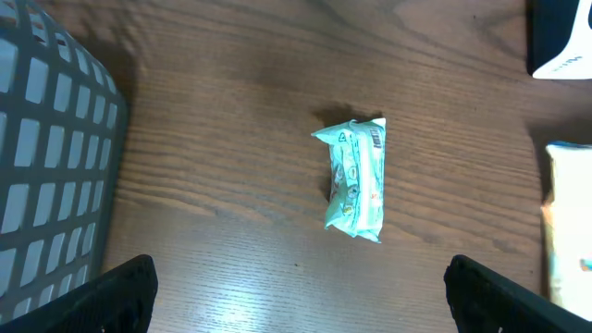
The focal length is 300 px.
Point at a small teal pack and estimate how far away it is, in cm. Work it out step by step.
Position in the image: (354, 139)
Edge pixels: (348, 122), (348, 233)
Apparent size = 233 - 122 = 111 px
Real size ≈ 10.5 cm
Depth = focal length · real size / apparent size = 300 · 10.5 / 111 = 28.4 cm
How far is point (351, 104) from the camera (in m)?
0.33
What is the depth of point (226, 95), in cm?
31.9
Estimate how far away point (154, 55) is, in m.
0.32
